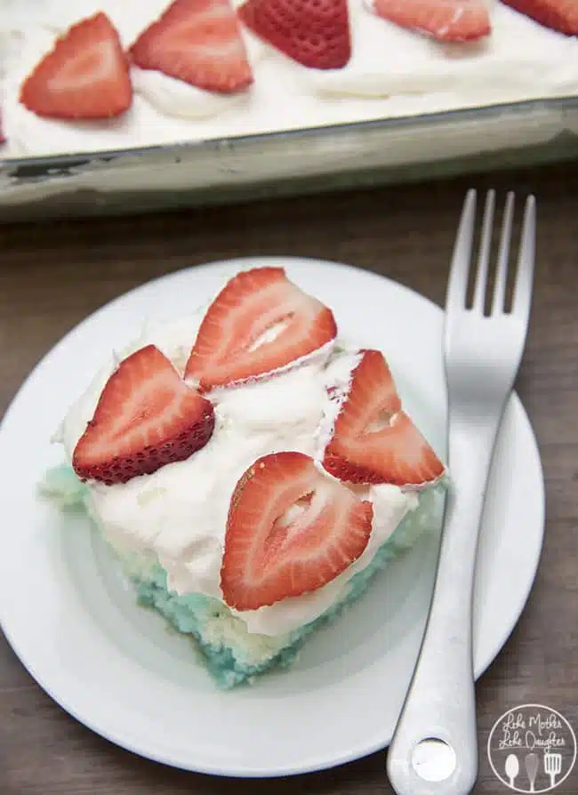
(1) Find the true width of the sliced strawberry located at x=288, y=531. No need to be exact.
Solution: 4 centimetres.
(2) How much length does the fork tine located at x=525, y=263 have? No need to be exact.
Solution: 4 centimetres.
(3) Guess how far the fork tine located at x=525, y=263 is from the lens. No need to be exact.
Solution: 48 centimetres.
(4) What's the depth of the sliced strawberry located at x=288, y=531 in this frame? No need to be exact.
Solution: 41 centimetres.
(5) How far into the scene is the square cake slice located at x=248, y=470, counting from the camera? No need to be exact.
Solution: 41 centimetres.
